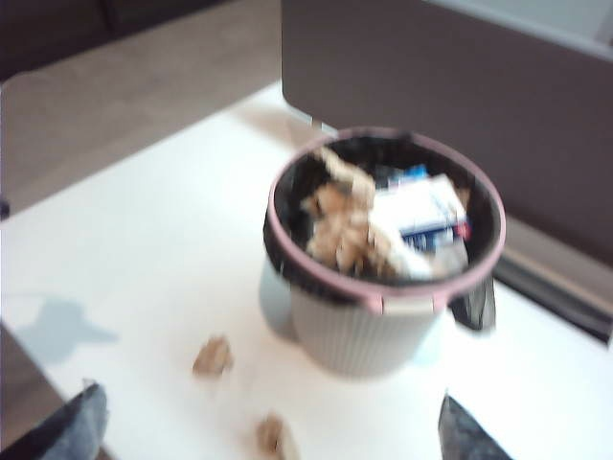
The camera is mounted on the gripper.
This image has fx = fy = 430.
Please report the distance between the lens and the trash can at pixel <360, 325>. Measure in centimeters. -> ~45.5 cm.
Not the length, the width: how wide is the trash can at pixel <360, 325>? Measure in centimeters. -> ~24.4 cm.
